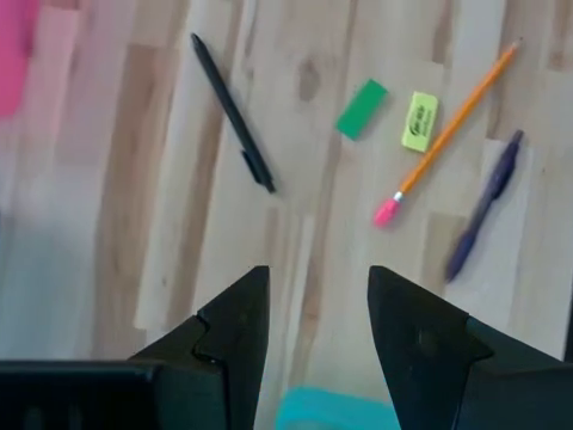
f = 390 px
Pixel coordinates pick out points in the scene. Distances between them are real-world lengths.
Operator: How much distance lies between the spot at (37,78) and the spot at (538,172), point to point?
Robot: 42.7 cm
Operator: What's the distance from my viewpoint to the spot at (192,245)?
Robot: 31.7 cm
Operator: depth of the spot at (54,214)
Robot: 31.5 cm
Operator: how far away is the spot at (553,172) from the camera in this shot
Robot: 32.7 cm
